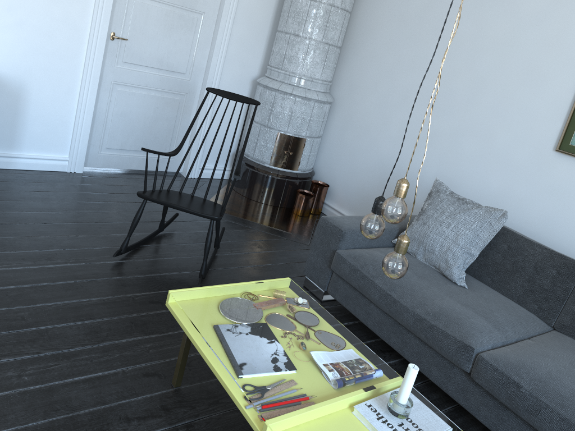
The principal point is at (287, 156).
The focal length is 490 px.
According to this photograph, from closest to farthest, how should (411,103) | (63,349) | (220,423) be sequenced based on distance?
1. (220,423)
2. (63,349)
3. (411,103)

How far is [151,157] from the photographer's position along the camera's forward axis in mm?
4429

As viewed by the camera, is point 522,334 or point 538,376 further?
point 522,334

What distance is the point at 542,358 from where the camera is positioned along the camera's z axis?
218cm

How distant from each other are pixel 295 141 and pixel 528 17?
204cm

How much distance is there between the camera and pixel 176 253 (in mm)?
3094

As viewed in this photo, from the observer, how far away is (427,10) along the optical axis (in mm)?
3913

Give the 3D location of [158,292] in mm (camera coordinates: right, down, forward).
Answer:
(-685, 720, 2617)

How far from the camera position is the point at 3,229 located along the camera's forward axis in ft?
9.31

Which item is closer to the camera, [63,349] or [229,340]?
[63,349]

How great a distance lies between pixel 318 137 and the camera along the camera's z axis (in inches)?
179

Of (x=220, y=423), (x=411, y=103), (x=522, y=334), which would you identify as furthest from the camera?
(x=411, y=103)

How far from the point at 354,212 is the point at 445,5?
1.86m

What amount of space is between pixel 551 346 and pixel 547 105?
1.51m

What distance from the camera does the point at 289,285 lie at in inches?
487

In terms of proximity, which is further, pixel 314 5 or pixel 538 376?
pixel 314 5

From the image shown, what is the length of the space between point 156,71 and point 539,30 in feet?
9.58

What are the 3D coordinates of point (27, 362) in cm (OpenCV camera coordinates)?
(-100, 80, 191)

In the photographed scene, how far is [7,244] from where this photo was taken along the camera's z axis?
8.81ft

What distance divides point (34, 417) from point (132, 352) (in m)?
0.48

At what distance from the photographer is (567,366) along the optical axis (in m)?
2.18

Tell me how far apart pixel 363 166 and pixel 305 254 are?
1.09 metres

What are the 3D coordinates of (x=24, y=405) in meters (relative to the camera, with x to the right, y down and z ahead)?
(-0.91, 0.86, 1.71)
